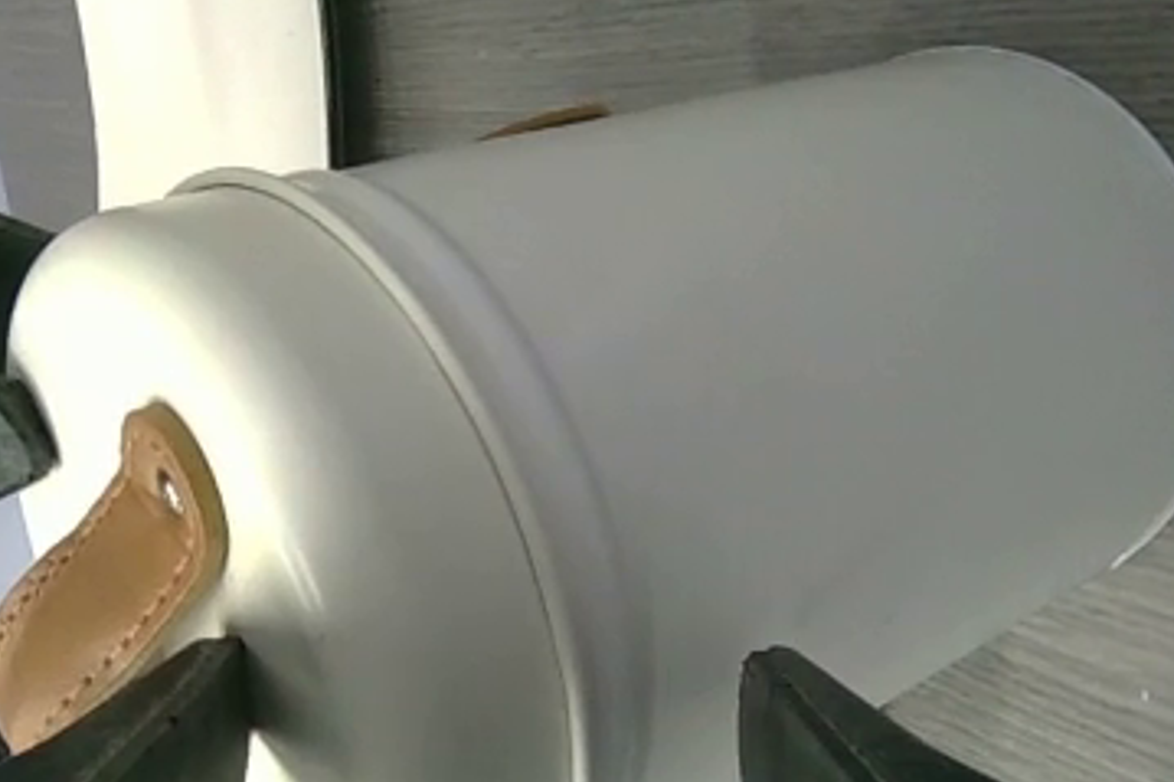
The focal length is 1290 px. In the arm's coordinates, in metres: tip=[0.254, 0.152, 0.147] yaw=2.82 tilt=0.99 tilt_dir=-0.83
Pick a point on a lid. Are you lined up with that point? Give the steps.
Lid: pixel (410, 773)
Spot straight below the gripper: (1134, 400)
Offset right in the picture ≈ 0.011 m, after correcting for the viewing angle (in raw pixels, the point is left of the landing spot)
Offset up in the picture ≈ 0.001 m
Picture right, in the arm's axes = (cos(yaw), sin(yaw)) = (cos(2.82), sin(2.82)) = (-0.949, 0.316)
Picture up, in the arm's axes = (-sin(yaw), cos(yaw)) = (-0.316, -0.949)
Move = offset right × picture right + offset up × picture up = 0.011 × (-0.949, 0.316) + 0.001 × (-0.316, -0.949) = (-0.011, 0.003) m
Target = tip + move = (0.254, 0.152) + (-0.011, 0.003) = (0.243, 0.155) m
Distance to move = √((-0.011)² + 0.003²) = 0.011 m
Lined up (within 0.02 m)? 0.011 < 0.02, so yes
